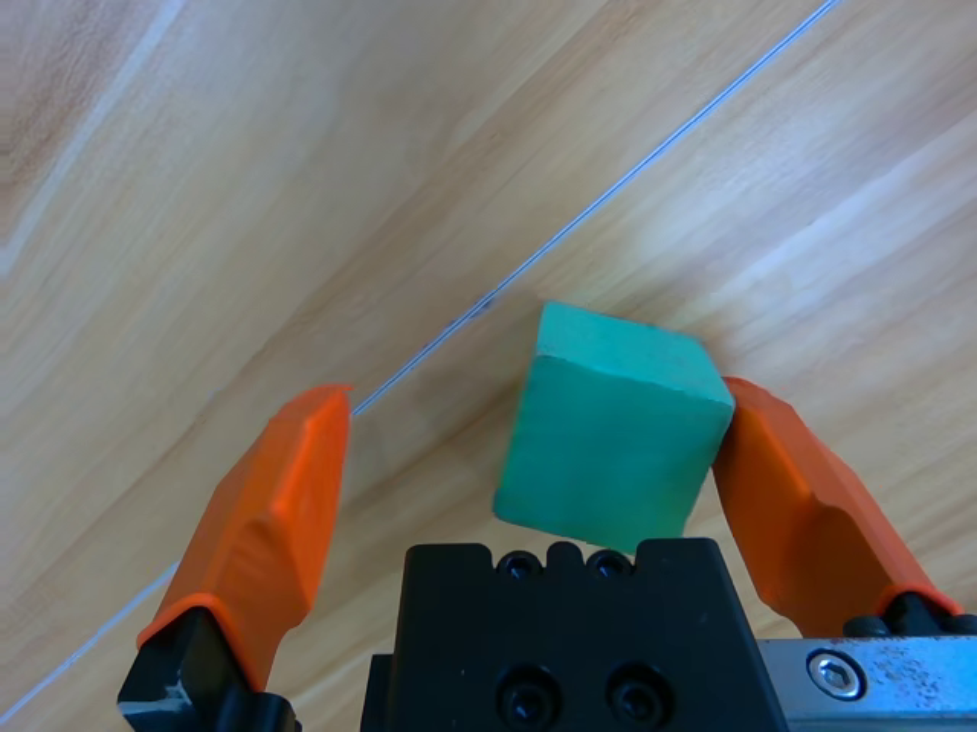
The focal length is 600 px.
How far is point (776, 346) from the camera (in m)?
0.15
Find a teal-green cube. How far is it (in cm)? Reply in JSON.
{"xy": [626, 410], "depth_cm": 11.3}
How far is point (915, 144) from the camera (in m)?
0.13
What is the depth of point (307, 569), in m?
0.10
